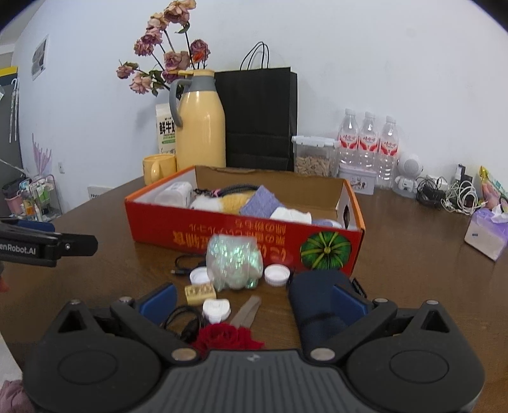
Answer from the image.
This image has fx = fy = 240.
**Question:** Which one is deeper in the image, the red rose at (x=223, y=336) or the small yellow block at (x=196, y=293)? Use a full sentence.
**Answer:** Between the red rose at (x=223, y=336) and the small yellow block at (x=196, y=293), the one that lies farther from the camera is the small yellow block.

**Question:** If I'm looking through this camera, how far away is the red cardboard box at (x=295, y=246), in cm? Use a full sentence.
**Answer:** Relative to the camera, the red cardboard box at (x=295, y=246) sits at a depth of 26.6 cm.

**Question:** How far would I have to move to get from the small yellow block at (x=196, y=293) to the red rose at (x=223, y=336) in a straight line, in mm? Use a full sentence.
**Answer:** The vector from the small yellow block at (x=196, y=293) to the red rose at (x=223, y=336) has a length of 84 mm.

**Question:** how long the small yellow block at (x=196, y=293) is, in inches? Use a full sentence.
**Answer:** The real-world length of the small yellow block at (x=196, y=293) comes to approximately 1.3 in.

